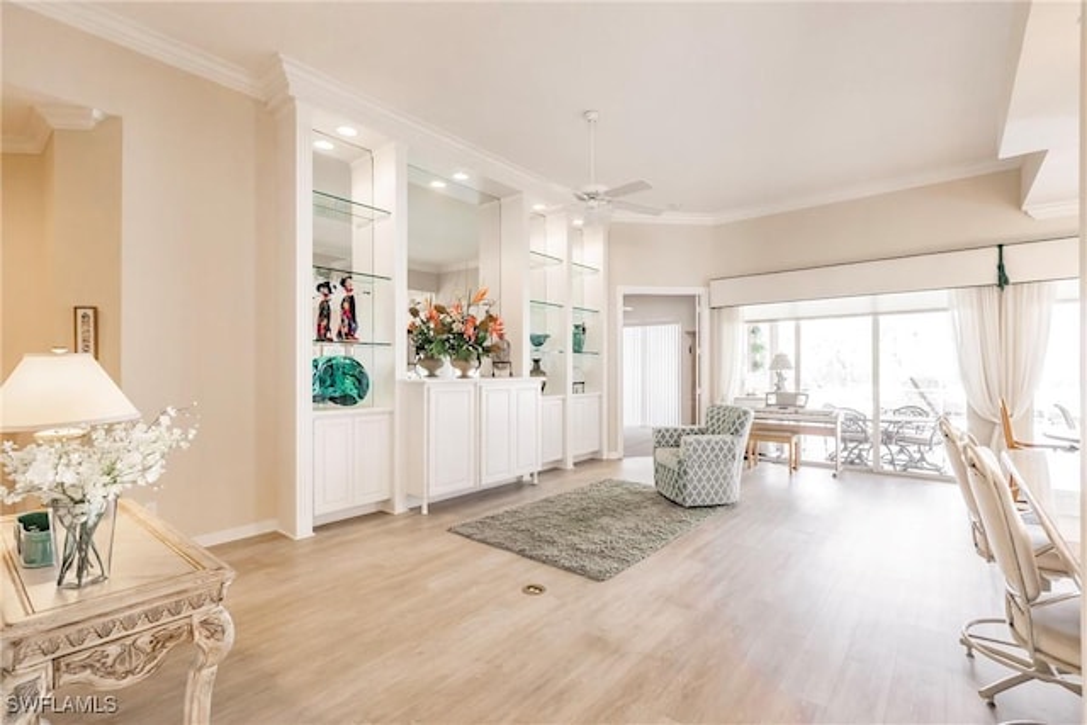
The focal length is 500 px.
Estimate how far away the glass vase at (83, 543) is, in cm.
141.7
